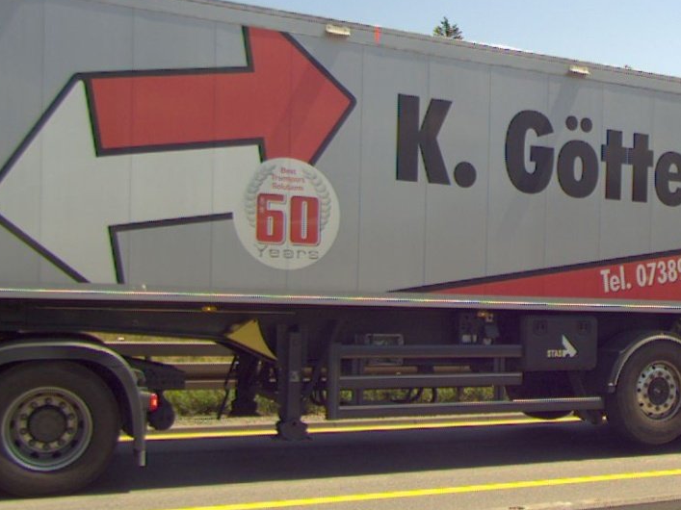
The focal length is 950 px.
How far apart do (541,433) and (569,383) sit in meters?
1.34

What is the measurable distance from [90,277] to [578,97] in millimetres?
4537

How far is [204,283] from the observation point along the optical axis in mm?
7769

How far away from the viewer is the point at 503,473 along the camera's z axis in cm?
781

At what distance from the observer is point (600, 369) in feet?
34.9

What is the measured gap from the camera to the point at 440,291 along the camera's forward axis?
27.5ft

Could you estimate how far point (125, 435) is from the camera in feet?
25.7

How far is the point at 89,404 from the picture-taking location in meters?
7.74

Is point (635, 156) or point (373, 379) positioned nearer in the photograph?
point (635, 156)

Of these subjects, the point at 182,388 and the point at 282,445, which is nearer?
the point at 182,388

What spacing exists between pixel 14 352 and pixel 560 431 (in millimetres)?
5399

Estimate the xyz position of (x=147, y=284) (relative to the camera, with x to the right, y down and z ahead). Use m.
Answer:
(-1.41, 0.22, 7.61)

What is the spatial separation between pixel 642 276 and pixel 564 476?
2.28 metres

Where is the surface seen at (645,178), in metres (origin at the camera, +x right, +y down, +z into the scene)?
(2.96, -0.73, 8.89)

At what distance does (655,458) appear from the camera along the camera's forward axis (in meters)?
8.39

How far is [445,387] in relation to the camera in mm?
10614

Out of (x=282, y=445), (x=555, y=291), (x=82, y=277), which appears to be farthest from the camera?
(x=282, y=445)

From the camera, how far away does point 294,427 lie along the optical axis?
1046 cm

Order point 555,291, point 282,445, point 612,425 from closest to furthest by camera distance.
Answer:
point 555,291 → point 282,445 → point 612,425

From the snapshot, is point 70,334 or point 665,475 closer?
point 665,475

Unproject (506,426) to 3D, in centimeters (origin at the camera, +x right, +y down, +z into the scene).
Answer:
(188, 187, 1056)

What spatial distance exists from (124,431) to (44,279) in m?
1.30

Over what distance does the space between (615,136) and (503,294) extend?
186 cm
